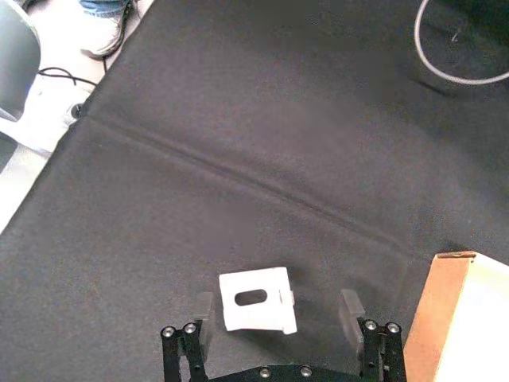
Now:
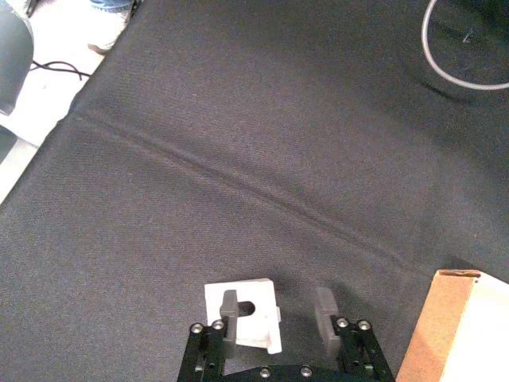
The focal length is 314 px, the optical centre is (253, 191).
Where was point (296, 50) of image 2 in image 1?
[296, 52]
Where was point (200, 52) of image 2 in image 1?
[205, 55]
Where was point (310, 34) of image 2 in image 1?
[309, 36]
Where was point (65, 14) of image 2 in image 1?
[57, 20]
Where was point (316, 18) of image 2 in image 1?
[314, 21]
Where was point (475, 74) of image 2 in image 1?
[464, 70]
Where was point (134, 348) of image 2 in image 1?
[154, 338]
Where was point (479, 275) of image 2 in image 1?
[474, 256]
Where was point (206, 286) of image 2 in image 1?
[220, 276]
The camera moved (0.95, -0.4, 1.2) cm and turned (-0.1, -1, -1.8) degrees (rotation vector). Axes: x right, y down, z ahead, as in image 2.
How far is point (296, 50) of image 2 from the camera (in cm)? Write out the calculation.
Same point in image 1: (296, 52)
Lens distortion: small
With the camera's turn undone = (296, 52) rotated by (0.1, 1, 1.8) degrees = (306, 52)
Shift in x = 306 - 296 = 10 px
Pixels from centre = 306 - 253 = 53 px
Depth = (focal length * move right - pixels from centre * move ahead) / shift = (314 * 0.95 - 53 * 1.2) / 10 = (298.3 - 63.6) / 10 = 234.7 / 10 = 23.5 cm
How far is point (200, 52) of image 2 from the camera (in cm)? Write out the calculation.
Same point in image 1: (205, 55)
Lens distortion: small
With the camera's turn undone = (205, 55) rotated by (0.1, 1, 1.8) degrees = (215, 53)
Shift in x = 215 - 200 = 15 px
Pixels from centre = 215 - 253 = -38 px
Depth = (focal length * move right - pixels from centre * move ahead) / shift = (314 * 0.95 - (-38) * 1.2) / 15 = (298.3 - (-45.6)) / 15 = 343.9 / 15 = 22.9 cm
